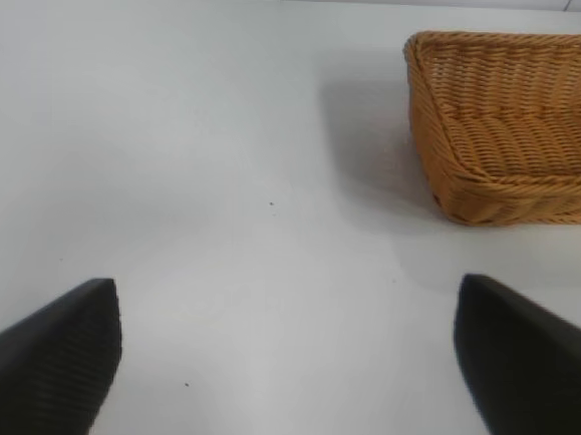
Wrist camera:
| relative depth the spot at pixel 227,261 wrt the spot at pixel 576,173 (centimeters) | -7.1 |
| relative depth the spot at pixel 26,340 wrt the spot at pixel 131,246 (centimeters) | -33.1 |
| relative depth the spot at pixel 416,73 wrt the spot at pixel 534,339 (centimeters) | 36.3 |
